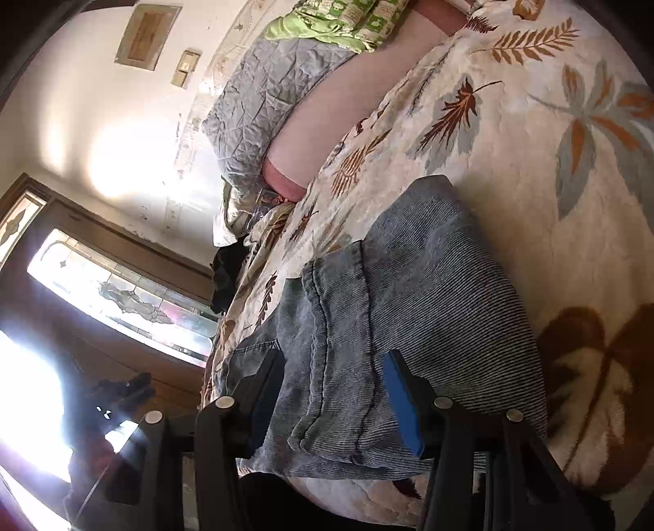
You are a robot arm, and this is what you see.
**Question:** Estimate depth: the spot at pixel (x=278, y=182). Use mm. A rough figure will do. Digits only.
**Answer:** 738

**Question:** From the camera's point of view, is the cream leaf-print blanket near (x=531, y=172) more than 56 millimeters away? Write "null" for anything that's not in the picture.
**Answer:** Yes

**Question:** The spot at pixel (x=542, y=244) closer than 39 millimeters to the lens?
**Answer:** No

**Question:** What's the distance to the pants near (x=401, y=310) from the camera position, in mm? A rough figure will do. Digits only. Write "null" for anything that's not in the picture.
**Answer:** 145

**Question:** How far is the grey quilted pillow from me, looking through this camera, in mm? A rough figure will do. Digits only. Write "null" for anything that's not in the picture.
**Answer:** 545

